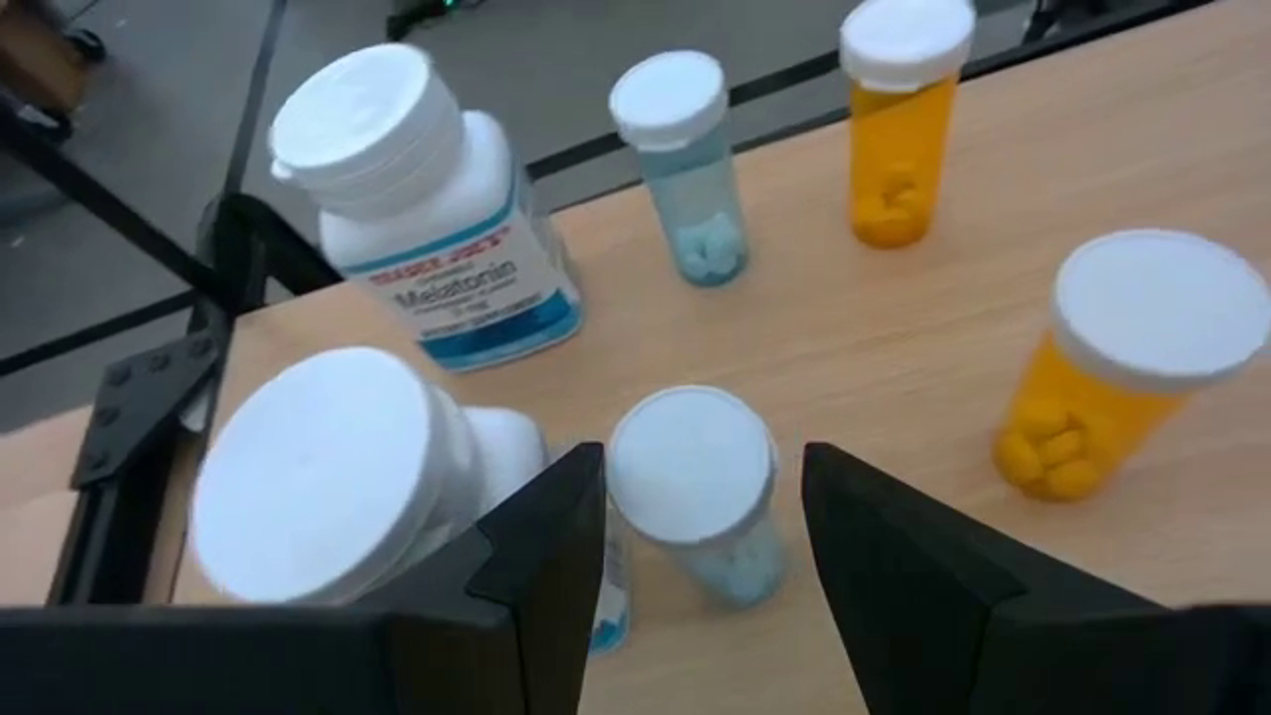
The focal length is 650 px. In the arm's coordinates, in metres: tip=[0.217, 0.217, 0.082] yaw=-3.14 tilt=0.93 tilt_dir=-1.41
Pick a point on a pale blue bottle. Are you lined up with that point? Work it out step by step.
Pale blue bottle: at (696, 493)
Spot straight below the gripper: (700, 476)
Gap right in the picture ≈ 0.001 m
Gap up in the picture ≈ -0.008 m
Picture right, in the arm's axes = (cos(yaw), sin(yaw)) = (cos(-3.14), sin(-3.14)) = (-1.000, -0.002)
Picture up, in the arm's axes = (-sin(yaw), cos(yaw)) = (0.002, -1.000)
Move = gap right · picture right + gap up · picture up = 0.001 · (-1.000, -0.002) + (-0.008) · (0.002, -1.000) = (-0.001, 0.008) m
Target = tip + move = (0.217, 0.217) + (-0.001, 0.008) = (0.216, 0.225) m
Length of the move = √((-0.001)² + 0.008²) = 0.008 m
Lined up (within 0.02 m)? 0.008 < 0.02, so yes
